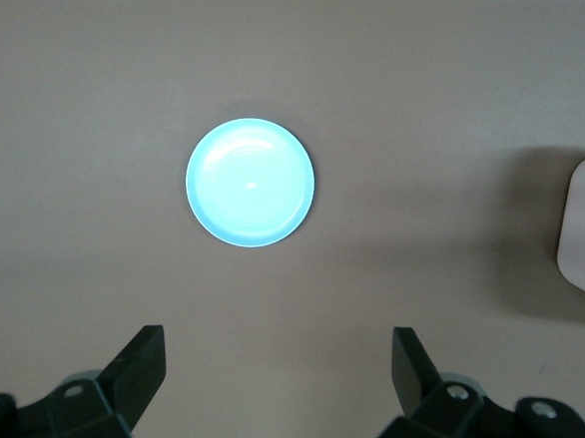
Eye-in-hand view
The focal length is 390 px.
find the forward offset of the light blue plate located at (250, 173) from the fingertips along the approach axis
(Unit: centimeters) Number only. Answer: 41.6
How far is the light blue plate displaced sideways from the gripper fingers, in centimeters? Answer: left: 6.8
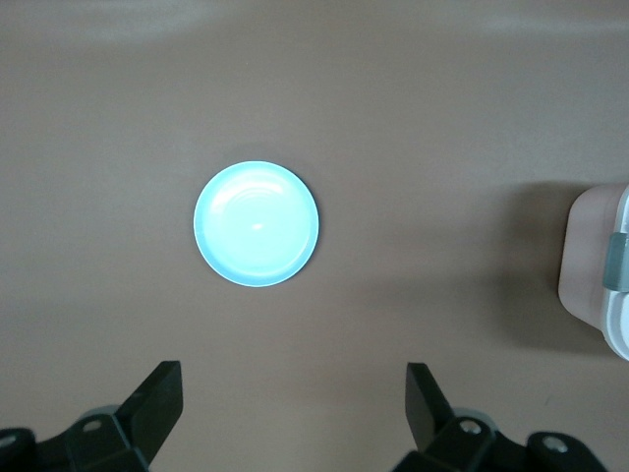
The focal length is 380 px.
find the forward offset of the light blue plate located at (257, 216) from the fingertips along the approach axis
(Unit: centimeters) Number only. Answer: 42.0
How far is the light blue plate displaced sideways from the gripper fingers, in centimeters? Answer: left: 8.2
